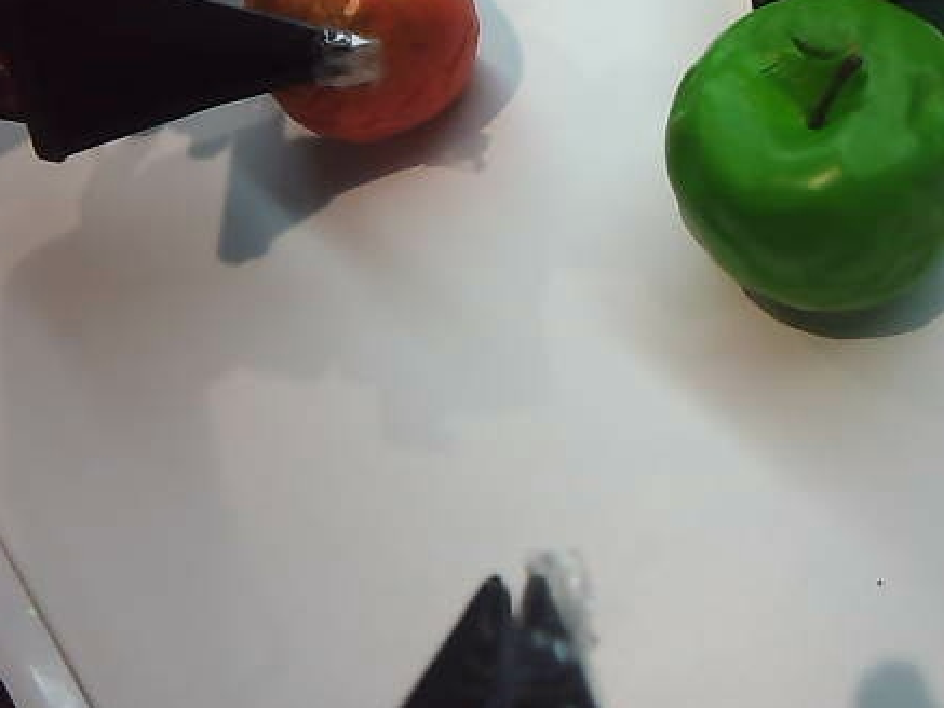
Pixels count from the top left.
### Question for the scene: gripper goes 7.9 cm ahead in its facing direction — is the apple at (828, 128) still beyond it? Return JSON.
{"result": true}

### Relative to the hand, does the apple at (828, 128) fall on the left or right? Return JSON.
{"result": "right"}

